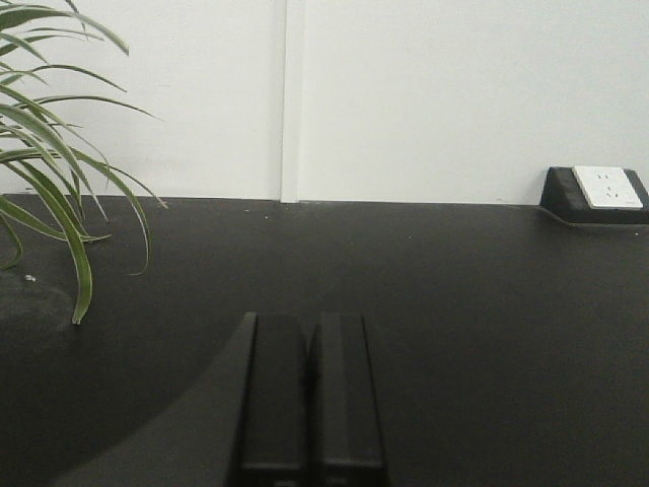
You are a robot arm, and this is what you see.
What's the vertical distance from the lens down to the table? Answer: It's 24.9 centimetres up.
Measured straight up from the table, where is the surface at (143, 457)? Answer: Its height is 19.7 centimetres.
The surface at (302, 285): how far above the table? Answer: It's 0.0 centimetres up.
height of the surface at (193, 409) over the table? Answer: It's 19.4 centimetres up.
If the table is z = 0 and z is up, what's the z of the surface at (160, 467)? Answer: It's 19.8 centimetres up.
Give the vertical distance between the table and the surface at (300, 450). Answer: It's 18.9 centimetres up.
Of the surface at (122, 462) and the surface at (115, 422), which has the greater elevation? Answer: It's the surface at (122, 462).
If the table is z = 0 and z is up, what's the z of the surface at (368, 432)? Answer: Its height is 19.2 centimetres.
